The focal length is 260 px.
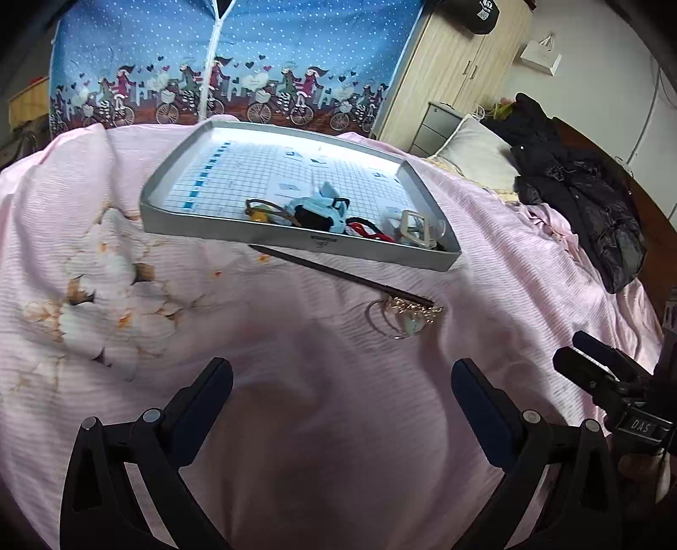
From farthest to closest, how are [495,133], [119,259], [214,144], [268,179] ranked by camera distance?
[495,133], [214,144], [268,179], [119,259]

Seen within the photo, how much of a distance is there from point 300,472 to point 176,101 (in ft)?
3.514

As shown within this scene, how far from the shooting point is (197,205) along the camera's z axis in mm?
236

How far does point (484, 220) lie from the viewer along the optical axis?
37.3 cm

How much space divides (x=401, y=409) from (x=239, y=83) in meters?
1.025

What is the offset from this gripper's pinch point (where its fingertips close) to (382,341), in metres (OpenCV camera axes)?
(0.033, 0.008, 0.063)

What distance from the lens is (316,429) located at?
0.114m

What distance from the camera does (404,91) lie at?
958 millimetres

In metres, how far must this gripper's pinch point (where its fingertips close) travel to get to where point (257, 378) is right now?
0.048

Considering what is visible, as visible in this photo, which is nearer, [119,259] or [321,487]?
[321,487]

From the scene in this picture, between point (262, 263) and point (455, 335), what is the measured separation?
7.16 inches

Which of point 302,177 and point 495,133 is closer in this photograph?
point 302,177

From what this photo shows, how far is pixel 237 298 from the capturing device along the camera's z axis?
0.185 m

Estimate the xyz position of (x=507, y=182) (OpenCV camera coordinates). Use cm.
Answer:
(57.0, -34.7, 69.7)

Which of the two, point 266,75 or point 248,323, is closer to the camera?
point 248,323

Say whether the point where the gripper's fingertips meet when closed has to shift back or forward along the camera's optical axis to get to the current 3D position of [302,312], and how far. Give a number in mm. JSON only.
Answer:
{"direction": "forward", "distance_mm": 64}

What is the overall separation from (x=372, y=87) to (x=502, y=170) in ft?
2.111

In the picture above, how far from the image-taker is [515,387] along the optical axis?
18.3 cm

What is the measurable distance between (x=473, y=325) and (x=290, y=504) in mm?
219

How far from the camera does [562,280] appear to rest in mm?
361

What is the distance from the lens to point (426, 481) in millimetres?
110

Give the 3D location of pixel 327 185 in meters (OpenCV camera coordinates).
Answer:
(-0.015, -0.121, 0.300)

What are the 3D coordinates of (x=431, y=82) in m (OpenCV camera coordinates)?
(0.452, -0.998, 0.932)

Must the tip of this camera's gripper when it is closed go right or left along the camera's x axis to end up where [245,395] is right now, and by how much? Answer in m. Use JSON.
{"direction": "left", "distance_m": 0.049}

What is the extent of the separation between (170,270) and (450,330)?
245 mm

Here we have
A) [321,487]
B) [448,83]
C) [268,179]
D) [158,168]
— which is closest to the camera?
[321,487]

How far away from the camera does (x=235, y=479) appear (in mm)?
86
